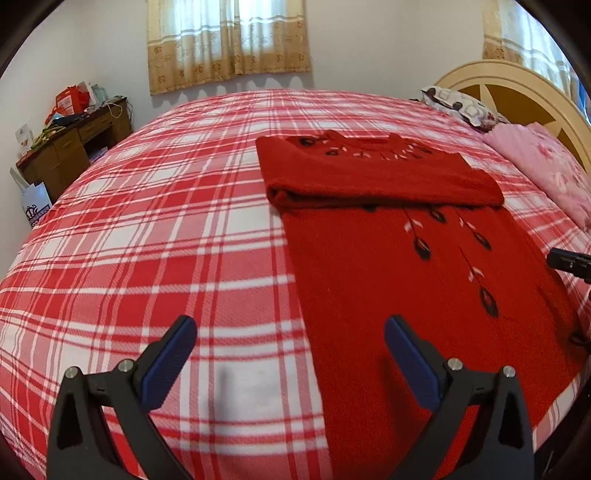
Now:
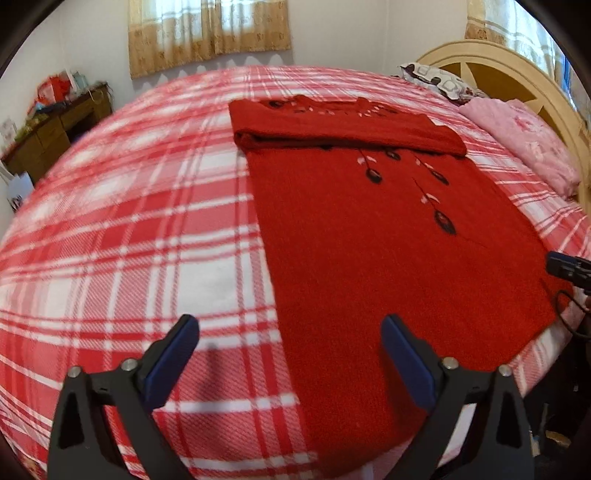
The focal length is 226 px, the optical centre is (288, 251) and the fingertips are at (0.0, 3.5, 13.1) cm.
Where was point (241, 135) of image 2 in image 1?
[275, 192]
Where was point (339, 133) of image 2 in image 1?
[382, 189]
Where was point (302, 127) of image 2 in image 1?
[341, 179]
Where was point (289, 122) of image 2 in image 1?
[326, 172]
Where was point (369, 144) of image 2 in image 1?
[413, 202]
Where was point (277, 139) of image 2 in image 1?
[317, 197]
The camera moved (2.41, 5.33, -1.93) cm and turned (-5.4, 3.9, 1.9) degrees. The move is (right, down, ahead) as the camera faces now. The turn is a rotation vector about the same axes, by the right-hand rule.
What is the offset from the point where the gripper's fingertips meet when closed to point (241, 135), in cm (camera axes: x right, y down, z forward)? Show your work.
Same point in image 1: (275, 192)
Lens distortion: too large to triangulate
Depth ≈ 23.3 cm
Right of the camera ≈ -5.5 cm
Down from the camera ≈ -13.5 cm
Offset = (right, down, depth) - fingertips = (-5.5, -13.5, 23.3) - (0.0, 3.5, 13.1) = (-5.5, -17.0, 10.2) cm
Would closing now pinch that exact spot? no
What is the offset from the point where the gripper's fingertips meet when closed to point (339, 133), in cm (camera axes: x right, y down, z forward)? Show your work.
Same point in image 1: (382, 189)
Lens distortion: too large to triangulate
Depth ≈ 24.6 cm
Right of the camera ≈ 6.3 cm
Down from the camera ≈ -14.6 cm
Offset = (right, down, depth) - fingertips = (6.3, -14.6, 24.6) - (0.0, 3.5, 13.1) = (6.3, -18.1, 11.5) cm
Would closing now pinch that exact spot? no
